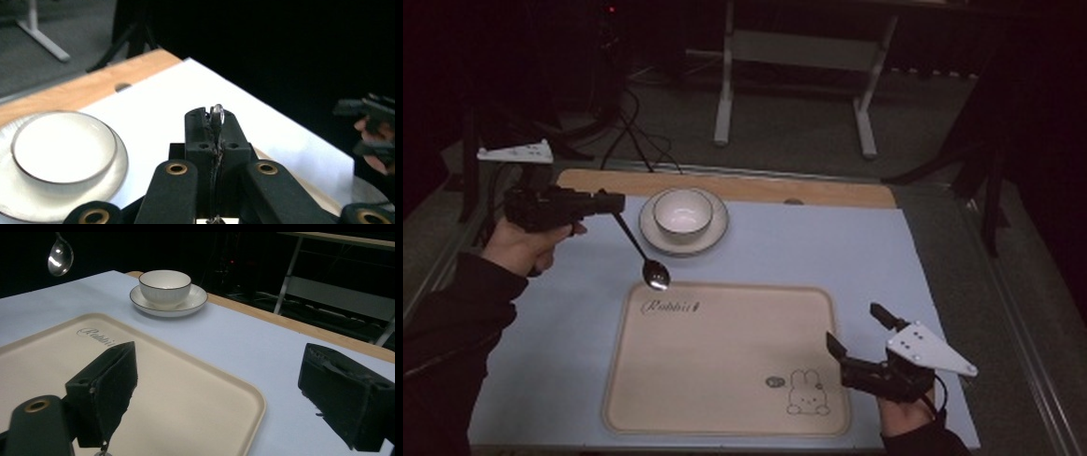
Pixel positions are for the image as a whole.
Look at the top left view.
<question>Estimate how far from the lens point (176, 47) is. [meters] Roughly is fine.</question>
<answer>1.53 meters</answer>
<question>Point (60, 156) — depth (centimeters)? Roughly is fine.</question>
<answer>31 centimeters</answer>
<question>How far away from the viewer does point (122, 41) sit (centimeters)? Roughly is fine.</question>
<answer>158 centimeters</answer>
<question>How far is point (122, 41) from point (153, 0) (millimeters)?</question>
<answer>313 millimeters</answer>
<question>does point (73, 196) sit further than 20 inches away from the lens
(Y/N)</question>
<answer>N</answer>
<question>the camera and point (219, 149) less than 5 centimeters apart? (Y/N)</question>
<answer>N</answer>
